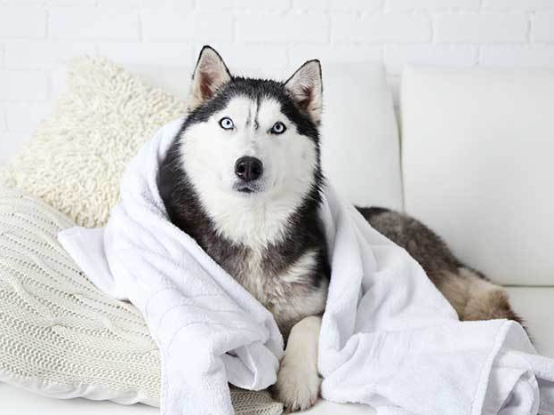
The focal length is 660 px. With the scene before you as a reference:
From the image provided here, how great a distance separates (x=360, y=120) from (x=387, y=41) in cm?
47

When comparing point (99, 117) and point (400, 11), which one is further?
point (400, 11)

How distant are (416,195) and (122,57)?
1.15 meters

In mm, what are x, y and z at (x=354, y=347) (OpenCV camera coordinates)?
(152, 275, 1303)

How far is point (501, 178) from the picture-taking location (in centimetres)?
198

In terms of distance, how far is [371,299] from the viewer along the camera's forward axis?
145 centimetres

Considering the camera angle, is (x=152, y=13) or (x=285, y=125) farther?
(x=152, y=13)

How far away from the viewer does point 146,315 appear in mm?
1286

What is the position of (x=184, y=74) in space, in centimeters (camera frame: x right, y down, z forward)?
(-29, -41, 205)

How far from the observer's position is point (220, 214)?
138 centimetres

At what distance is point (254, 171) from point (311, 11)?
1.24 m

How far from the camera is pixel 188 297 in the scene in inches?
50.5

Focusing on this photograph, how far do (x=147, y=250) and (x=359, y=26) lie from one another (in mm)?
1315

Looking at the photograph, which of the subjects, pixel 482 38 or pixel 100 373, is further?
pixel 482 38

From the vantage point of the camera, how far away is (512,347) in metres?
1.30

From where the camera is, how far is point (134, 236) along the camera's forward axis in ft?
4.68

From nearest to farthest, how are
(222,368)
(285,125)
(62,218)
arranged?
(222,368) → (285,125) → (62,218)

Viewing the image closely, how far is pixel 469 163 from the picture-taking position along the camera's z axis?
6.52 ft

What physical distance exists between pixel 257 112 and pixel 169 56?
3.69 feet

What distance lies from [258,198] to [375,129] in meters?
0.81

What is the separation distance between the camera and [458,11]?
231cm

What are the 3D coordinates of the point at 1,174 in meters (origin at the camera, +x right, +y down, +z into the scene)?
(-0.74, -0.09, 1.75)

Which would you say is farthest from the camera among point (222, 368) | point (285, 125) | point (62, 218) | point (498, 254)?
point (498, 254)
